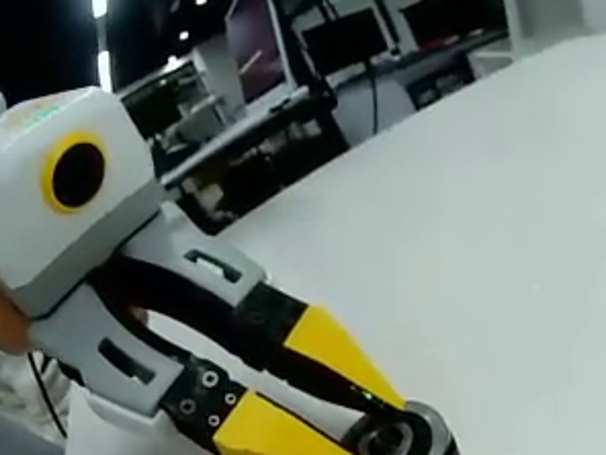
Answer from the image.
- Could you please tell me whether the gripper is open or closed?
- Nearly closed
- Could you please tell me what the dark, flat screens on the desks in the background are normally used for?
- Displaying images from a computer
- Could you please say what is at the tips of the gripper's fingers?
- A round, metallic ring-shaped object
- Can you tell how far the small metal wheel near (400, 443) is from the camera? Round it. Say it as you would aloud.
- Thirteen centimetres.
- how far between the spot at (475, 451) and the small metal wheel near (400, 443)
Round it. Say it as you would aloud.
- Three centimetres.
